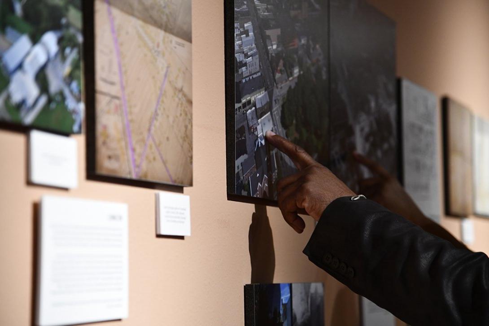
the white card with caption text at <53, 160> measured width - 10 centimeters
the framed photograph at <420, 146> overall length - 37 centimeters
length (the hanging artwork at <457, 158>) - 34 centimeters
the framed photograph at <420, 146> z-depth - 275 centimeters
